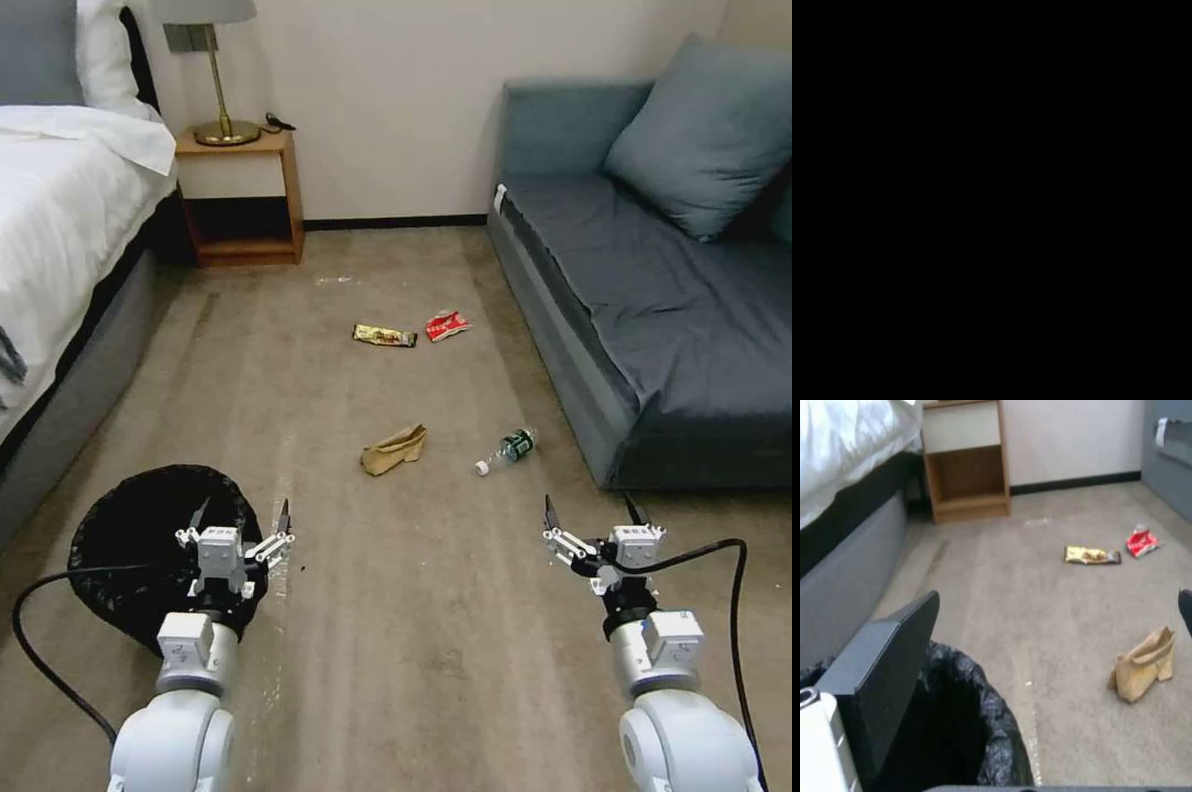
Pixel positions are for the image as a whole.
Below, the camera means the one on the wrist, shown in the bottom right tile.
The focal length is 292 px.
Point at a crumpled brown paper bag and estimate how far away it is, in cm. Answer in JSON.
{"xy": [1143, 665], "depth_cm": 59.6}
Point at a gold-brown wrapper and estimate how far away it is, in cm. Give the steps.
Position in the image: (1091, 554)
Edge pixels: (1064, 553), (1120, 559)
Apparent size = √((1120 − 1064)² + (559 − 553)²) = 56 px
Real size ≈ 20.3 cm
Depth = focal length × real size / apparent size = 292 × 20.3 / 56 = 105.9 cm
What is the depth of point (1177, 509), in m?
1.338
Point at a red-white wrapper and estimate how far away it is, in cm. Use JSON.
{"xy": [1143, 541], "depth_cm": 109.6}
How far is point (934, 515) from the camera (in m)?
1.519
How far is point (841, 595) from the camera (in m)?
0.795
